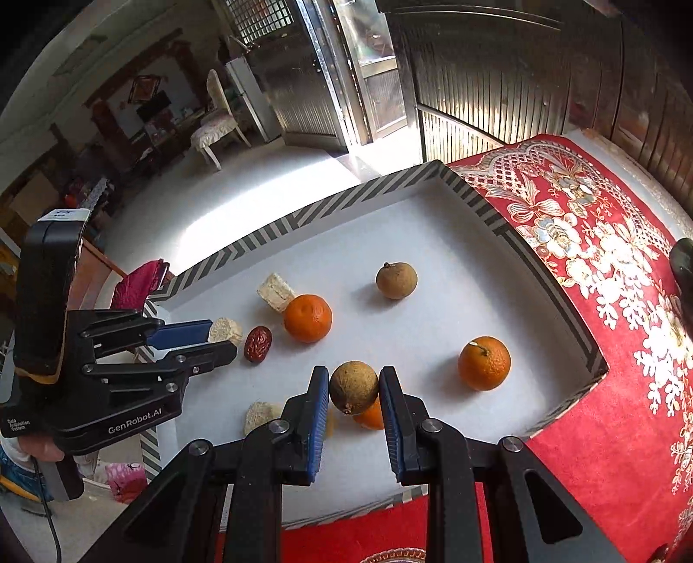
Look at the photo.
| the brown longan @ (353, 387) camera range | 11.2 cm |
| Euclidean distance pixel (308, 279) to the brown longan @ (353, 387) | 13.1 cm |
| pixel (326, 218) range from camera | 23.4 cm |
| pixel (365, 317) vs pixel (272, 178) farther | Pixel (272, 178) |
